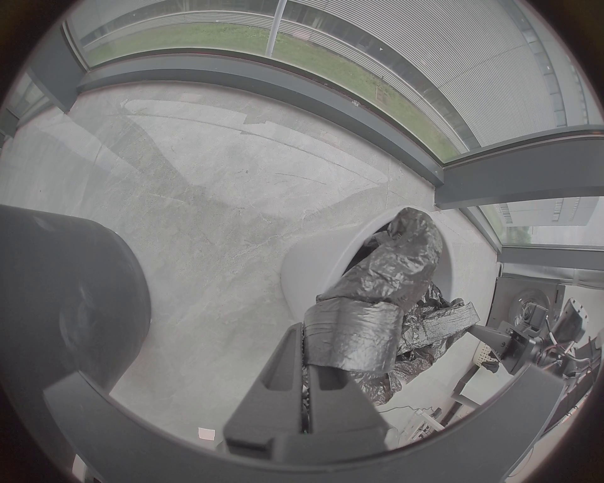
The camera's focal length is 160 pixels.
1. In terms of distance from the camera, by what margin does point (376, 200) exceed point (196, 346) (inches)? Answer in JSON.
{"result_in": 5.4}
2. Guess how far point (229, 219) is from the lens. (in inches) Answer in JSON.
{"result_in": 12.1}
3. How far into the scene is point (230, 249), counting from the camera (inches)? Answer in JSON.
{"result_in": 12.2}
